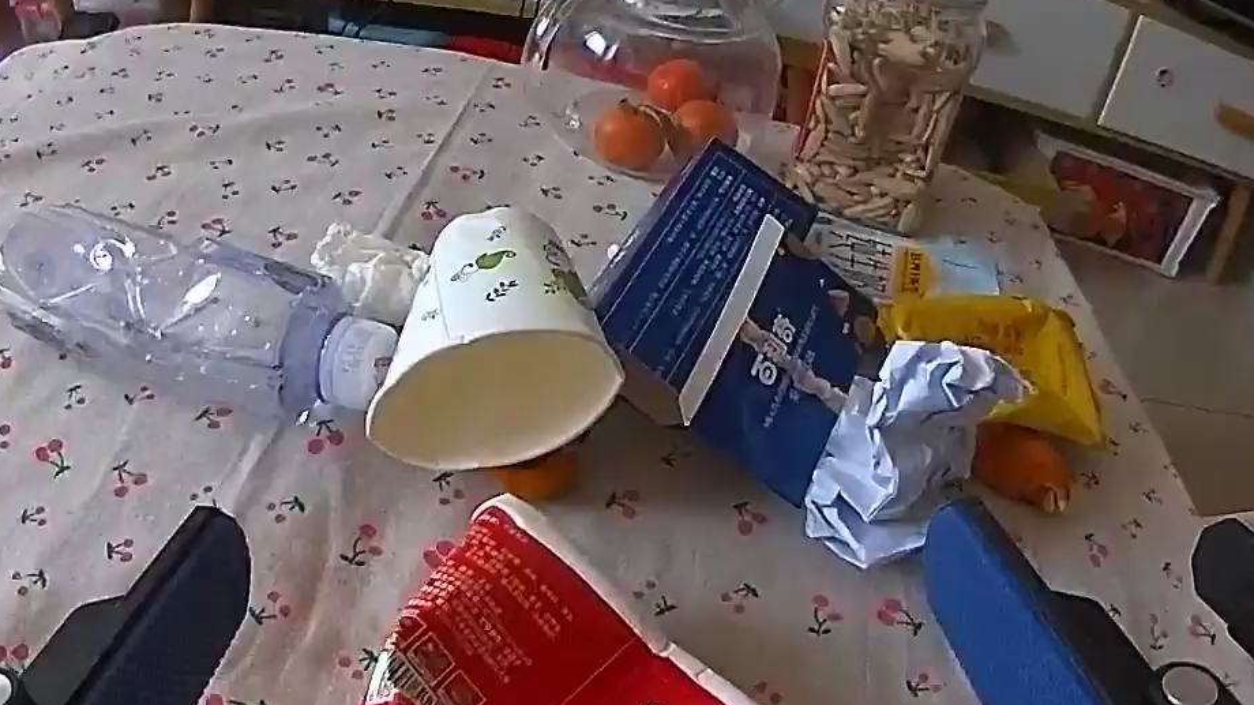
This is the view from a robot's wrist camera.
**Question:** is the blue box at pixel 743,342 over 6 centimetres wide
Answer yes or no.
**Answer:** yes

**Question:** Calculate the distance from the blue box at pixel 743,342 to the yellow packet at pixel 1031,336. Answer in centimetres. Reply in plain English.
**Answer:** In the real scene, the blue box at pixel 743,342 and the yellow packet at pixel 1031,336 are separated by 15.7 centimetres, point to point.

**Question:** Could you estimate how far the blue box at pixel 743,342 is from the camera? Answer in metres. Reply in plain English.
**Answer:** The z-distance from the camera to the blue box at pixel 743,342 is 0.283 metres.

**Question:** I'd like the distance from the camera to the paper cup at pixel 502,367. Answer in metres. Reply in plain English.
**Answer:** Looking through the camera, the paper cup at pixel 502,367 is about 0.251 metres away.

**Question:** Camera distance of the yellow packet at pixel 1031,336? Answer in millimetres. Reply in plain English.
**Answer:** Seen from the camera, the yellow packet at pixel 1031,336 lies at a depth of 340 millimetres.

